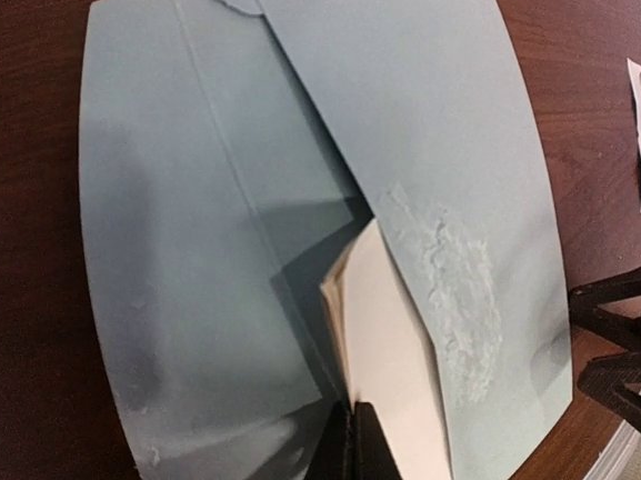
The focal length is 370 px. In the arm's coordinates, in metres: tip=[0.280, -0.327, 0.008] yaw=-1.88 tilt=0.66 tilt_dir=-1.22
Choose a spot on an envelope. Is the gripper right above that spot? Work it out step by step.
Envelope: at (271, 101)
Going straight down, the gripper lands at: (349, 415)
Gap right in the image ≈ -0.022 m
Gap up in the image ≈ 0.081 m
Image right, in the arm's axes = (cos(yaw), sin(yaw)) = (cos(-1.88), sin(-1.88)) = (-0.304, -0.953)
Image up, in the arm's axes = (-sin(yaw), cos(yaw)) = (0.953, -0.304)
Move = gap right · image right + gap up · image up = -0.022 · (-0.304, -0.953) + 0.081 · (0.953, -0.304) = (0.084, -0.004) m
Target = tip + move = (0.280, -0.327) + (0.084, -0.004) = (0.364, -0.331) m
Distance to move = √(0.084² + (-0.004)²) = 0.084 m
Lined up (within 0.02 m)? 0.084 ≥ 0.02, so no
